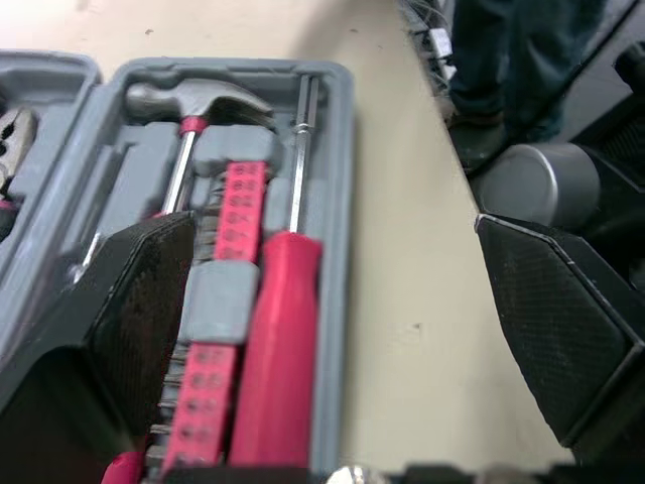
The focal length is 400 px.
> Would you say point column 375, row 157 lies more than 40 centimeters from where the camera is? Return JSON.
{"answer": false}
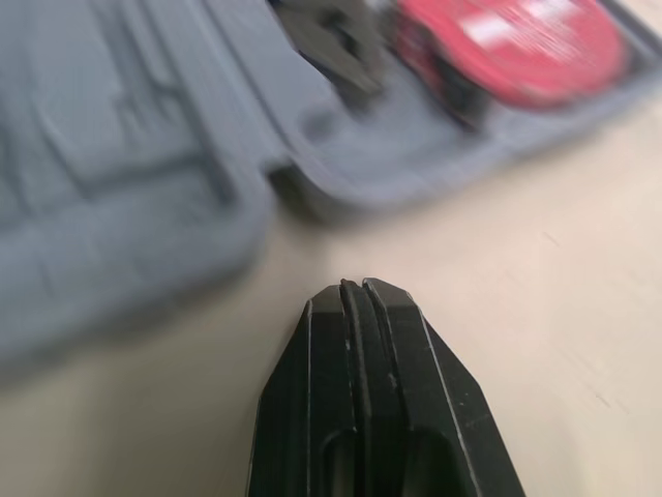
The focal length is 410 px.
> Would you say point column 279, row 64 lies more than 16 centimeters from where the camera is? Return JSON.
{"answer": false}
